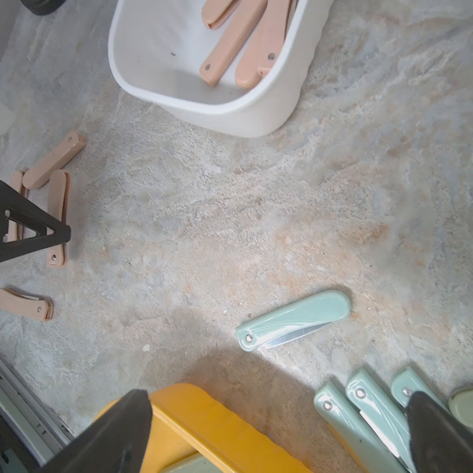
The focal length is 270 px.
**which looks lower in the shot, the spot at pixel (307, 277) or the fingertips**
the fingertips

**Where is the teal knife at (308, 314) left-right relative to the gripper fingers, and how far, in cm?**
right by 2.4

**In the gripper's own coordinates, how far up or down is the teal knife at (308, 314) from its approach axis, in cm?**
down by 5.1

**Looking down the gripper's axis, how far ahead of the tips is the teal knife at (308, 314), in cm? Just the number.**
10.5

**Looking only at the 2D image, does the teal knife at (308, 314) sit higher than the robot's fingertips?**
yes

